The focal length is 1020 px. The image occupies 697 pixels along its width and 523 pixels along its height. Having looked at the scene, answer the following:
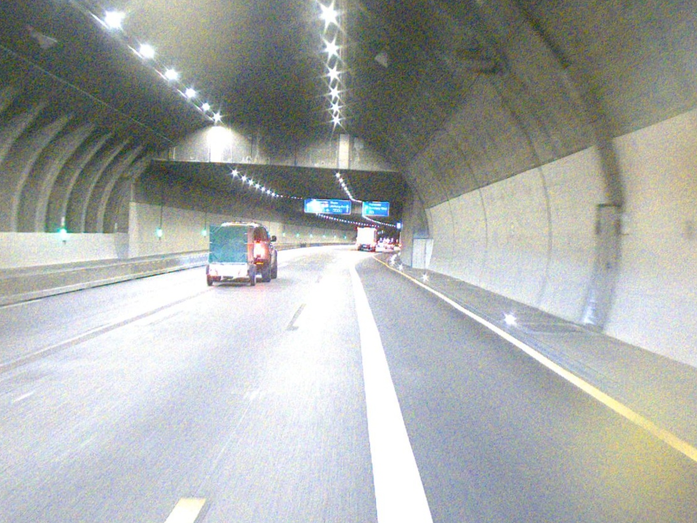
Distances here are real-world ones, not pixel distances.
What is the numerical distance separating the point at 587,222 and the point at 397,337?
14.9ft

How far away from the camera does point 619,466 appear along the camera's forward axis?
283 inches

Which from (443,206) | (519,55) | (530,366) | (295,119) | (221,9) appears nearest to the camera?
(530,366)

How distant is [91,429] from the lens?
8345 millimetres

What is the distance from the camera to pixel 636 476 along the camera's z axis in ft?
22.6

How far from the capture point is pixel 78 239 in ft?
157

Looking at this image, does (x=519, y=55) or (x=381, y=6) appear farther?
(x=381, y=6)

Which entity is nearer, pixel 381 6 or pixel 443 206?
pixel 381 6

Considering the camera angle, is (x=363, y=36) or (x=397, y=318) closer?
(x=397, y=318)

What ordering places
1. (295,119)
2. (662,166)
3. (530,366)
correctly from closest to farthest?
(530,366) < (662,166) < (295,119)

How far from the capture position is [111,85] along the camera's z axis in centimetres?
3795

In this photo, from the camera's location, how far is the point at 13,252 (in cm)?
3825

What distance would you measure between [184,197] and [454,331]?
57573mm

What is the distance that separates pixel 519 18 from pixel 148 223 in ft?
153

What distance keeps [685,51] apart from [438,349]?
558 centimetres

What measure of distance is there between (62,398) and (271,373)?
273 cm

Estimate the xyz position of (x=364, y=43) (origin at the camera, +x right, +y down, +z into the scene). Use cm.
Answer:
(48, -606, 2967)

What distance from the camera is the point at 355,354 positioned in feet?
46.0

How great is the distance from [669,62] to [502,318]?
28.8ft

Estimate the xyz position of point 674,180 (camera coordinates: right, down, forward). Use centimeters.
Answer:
(438, -103, 1354)

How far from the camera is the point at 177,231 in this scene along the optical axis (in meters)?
71.2

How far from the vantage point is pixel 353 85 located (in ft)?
127

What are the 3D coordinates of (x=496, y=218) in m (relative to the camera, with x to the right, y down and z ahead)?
(4.39, -1.20, 30.14)
